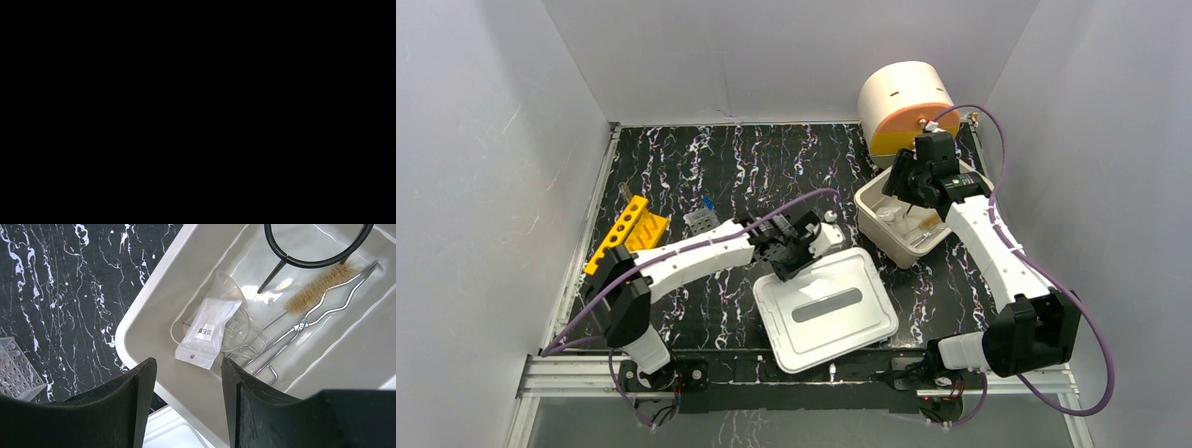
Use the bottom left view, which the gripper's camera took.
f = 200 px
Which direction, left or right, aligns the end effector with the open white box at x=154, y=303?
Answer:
left
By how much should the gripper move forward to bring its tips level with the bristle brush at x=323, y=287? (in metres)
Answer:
0.139 metres
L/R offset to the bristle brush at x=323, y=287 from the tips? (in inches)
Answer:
right 6.9 inches
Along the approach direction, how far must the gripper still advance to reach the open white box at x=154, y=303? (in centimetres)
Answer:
8.0 centimetres
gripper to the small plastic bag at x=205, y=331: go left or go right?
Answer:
right
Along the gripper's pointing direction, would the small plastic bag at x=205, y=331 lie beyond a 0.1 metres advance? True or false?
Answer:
false
